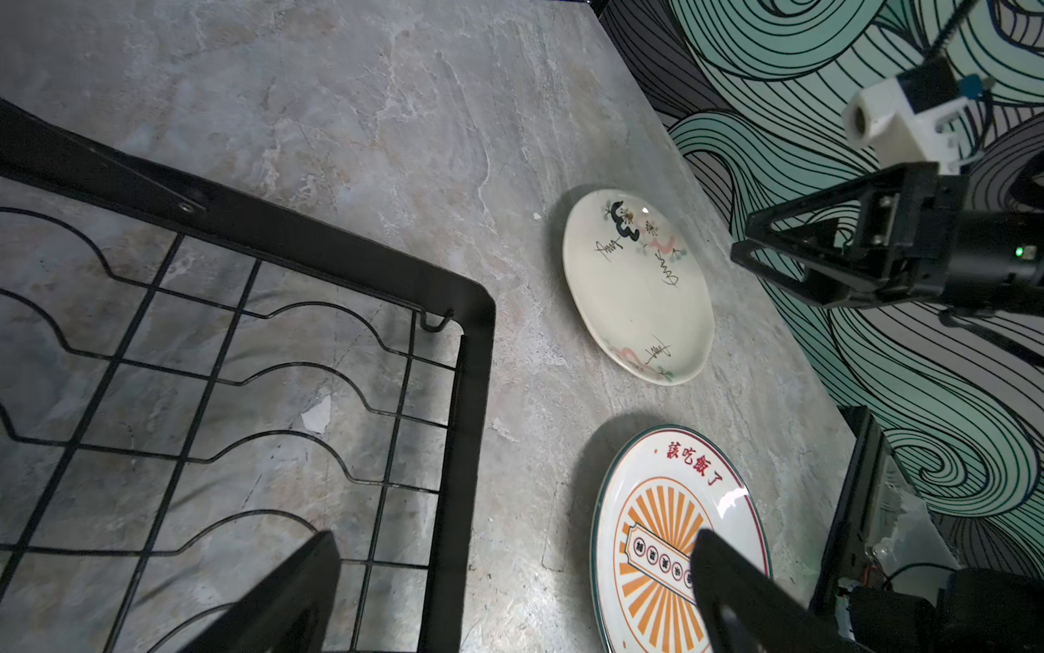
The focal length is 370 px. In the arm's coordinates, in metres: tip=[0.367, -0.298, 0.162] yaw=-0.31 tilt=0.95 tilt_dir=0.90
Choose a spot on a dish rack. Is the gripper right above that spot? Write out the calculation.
Dish rack: at (172, 207)
Spot straight below the gripper: (404, 517)
Gap right in the image ≈ -0.132 m
Gap up in the image ≈ 0.129 m
Image right, in the arm's axes = (cos(yaw), sin(yaw)) = (cos(-0.31), sin(-0.31)) = (0.952, -0.305)
Image up, in the arm's axes = (-sin(yaw), cos(yaw)) = (0.305, 0.952)
Move = gap right × image right + gap up × image up = -0.132 × (0.952, -0.305) + 0.129 × (0.305, 0.952) = (-0.086, 0.163) m
Goal = tip + move = (0.367, -0.298) + (-0.086, 0.163) = (0.281, -0.135) m
Length of the move = √((-0.086)² + 0.163²) = 0.184 m
Lined up (within 0.02 m)? 0.184 ≥ 0.02, so no
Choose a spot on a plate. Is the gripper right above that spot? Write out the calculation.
Plate: at (632, 268)
Spot straight below the gripper: (404, 517)
Gap right in the image ≈ 0.212 m
Gap up in the image ≈ 0.218 m
Image right, in the arm's axes = (cos(yaw), sin(yaw)) = (cos(-0.31), sin(-0.31)) = (0.952, -0.305)
Image up, in the arm's axes = (-sin(yaw), cos(yaw)) = (0.305, 0.952)
Move = gap right × image right + gap up × image up = 0.212 × (0.952, -0.305) + 0.218 × (0.305, 0.952) = (0.268, 0.143) m
Goal = tip + move = (0.367, -0.298) + (0.268, 0.143) = (0.635, -0.155) m
Length of the move = √(0.268² + 0.143²) = 0.304 m
Lined up (within 0.02 m)? 0.304 ≥ 0.02, so no
